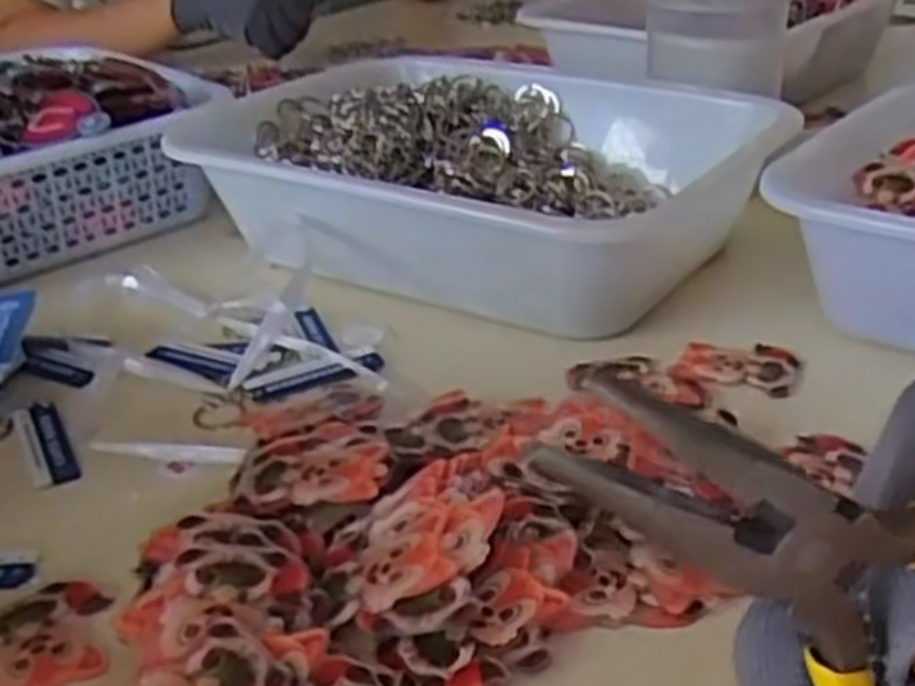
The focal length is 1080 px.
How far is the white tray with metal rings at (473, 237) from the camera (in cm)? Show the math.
Edges: (161, 145), (736, 226)
Physical span: about 36.0 cm
Span in the image = sqrt((736 - 161)^2 + (226 - 145)^2) = 581 px
Distance from the camera = focal length * physical span / span in the image = 1080 * 36.0 / 581 = 66.9 cm
